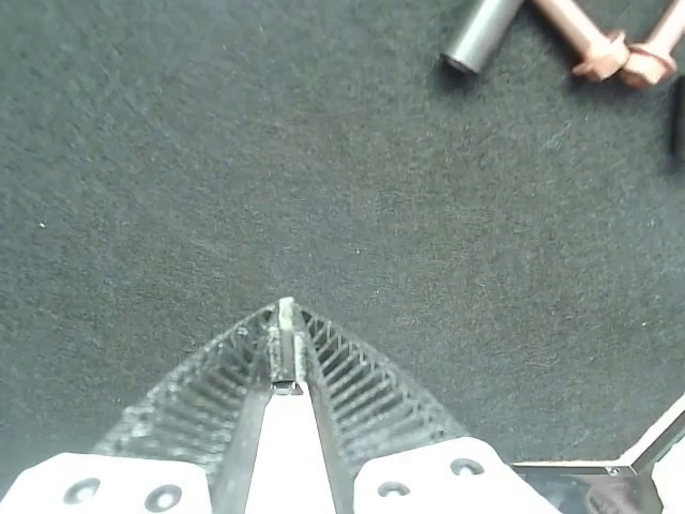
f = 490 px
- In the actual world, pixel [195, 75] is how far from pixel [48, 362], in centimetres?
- 15.1 cm
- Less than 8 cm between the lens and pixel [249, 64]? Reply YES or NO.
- NO
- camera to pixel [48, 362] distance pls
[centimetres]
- 23.1 cm
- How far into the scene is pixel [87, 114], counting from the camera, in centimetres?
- 19.5 cm
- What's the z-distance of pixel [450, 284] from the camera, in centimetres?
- 21.4 cm
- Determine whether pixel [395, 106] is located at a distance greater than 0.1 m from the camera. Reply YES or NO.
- YES
